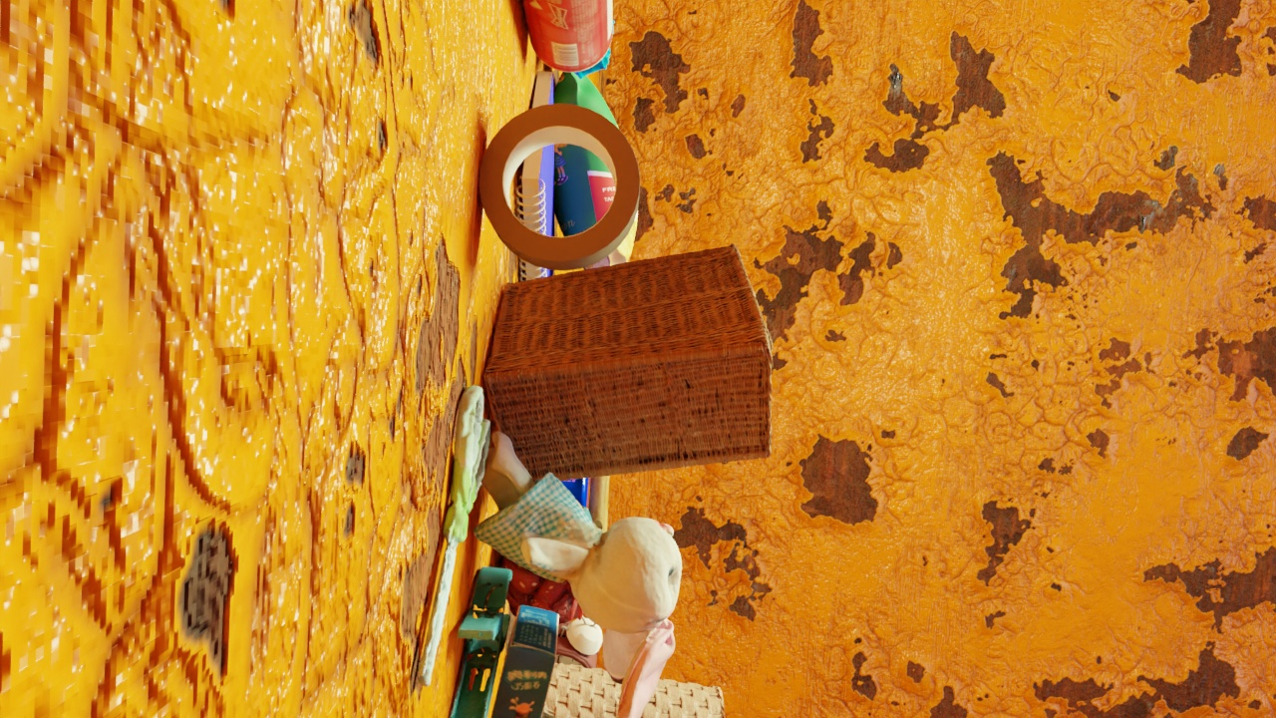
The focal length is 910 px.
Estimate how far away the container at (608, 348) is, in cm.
65.6
